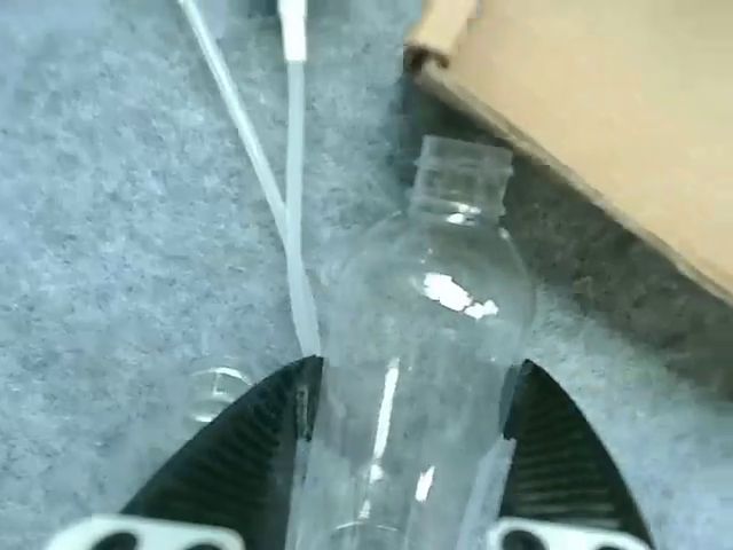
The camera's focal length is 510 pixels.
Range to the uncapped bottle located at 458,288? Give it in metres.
0.112 m
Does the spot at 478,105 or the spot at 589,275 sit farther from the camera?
the spot at 589,275
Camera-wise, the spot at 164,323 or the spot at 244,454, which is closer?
the spot at 244,454
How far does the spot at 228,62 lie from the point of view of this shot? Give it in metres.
0.112 m
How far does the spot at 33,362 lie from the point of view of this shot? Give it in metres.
0.137 m
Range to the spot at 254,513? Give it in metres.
0.083 m
